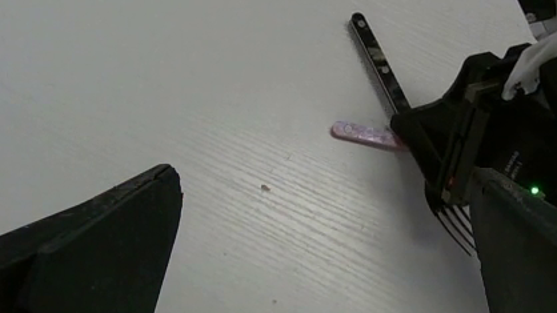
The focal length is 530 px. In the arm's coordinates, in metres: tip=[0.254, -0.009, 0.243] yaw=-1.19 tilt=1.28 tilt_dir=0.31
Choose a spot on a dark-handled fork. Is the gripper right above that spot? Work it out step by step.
Dark-handled fork: pixel (453, 217)
Going straight down, the gripper lands at: (252, 269)
Offset right in the image ≈ 0.139 m
Offset up in the image ≈ 0.038 m
Image right, in the arm's axes = (cos(yaw), sin(yaw)) = (cos(-1.19), sin(-1.19)) = (0.372, -0.928)
Image up, in the arm's axes = (-sin(yaw), cos(yaw)) = (0.928, 0.372)
Move = offset right * image right + offset up * image up = 0.139 * (0.372, -0.928) + 0.038 * (0.928, 0.372) = (0.087, -0.115) m
New position = tip + move = (0.254, -0.009) + (0.087, -0.115) = (0.341, -0.124) m
Length of the move = sqrt(0.087^2 + (-0.115)^2) = 0.144 m
Lined up (within 0.02 m)? 0.144 >= 0.02, so no
